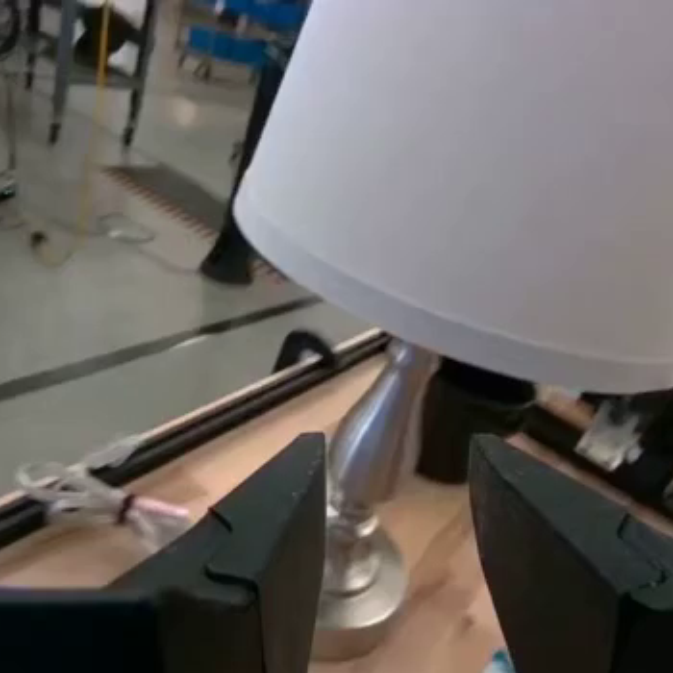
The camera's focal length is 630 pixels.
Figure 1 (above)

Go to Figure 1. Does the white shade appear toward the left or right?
right
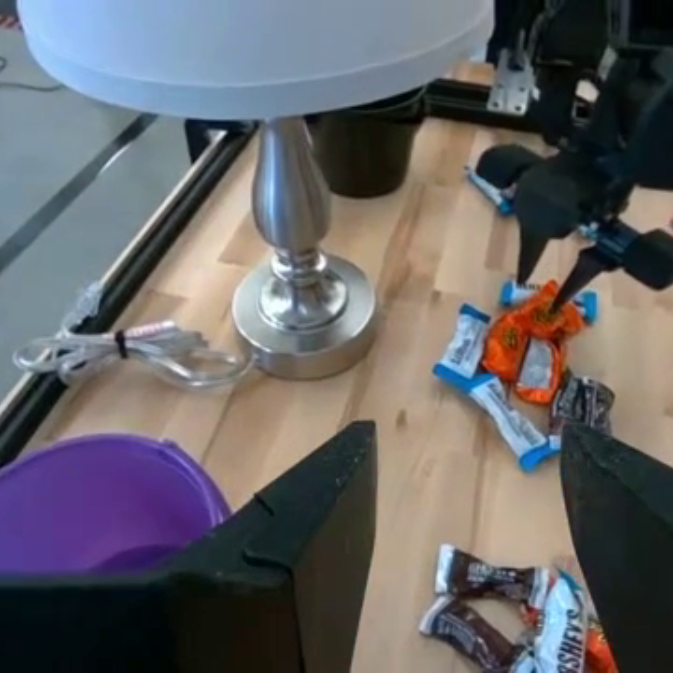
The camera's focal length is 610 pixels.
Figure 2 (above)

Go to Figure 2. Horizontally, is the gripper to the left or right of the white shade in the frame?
right
